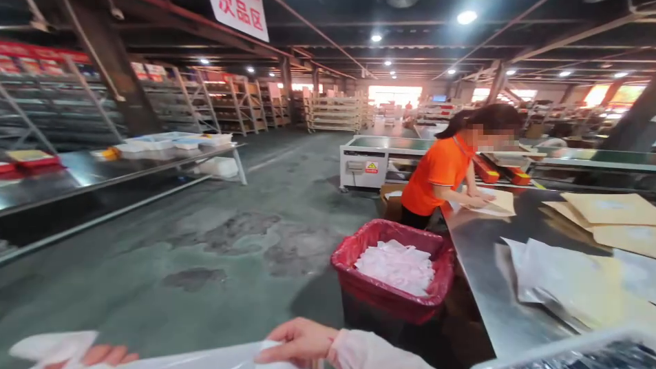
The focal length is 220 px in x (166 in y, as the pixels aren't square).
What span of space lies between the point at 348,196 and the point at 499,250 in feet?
6.66

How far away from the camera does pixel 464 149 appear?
954mm

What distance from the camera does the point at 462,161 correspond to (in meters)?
0.97

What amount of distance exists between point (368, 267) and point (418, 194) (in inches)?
22.17

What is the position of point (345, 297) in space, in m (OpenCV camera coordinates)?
(0.096, 0.773, 1.091)

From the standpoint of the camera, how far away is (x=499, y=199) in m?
1.11

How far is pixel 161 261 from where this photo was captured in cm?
182.5

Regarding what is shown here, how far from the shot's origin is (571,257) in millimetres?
637

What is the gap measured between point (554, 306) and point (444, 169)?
712 mm

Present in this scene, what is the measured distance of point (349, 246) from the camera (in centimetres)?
95.9

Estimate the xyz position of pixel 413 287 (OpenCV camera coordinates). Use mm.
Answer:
(356, 570, 846)

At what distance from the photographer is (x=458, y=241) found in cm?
88.0

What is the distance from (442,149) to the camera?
0.98 meters

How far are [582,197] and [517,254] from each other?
0.76 m

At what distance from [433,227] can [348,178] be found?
1.34 metres

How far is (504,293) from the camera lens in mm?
628

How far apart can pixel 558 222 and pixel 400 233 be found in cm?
90.6

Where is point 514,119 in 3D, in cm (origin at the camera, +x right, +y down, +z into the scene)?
(74.4, -34.7, 78.8)
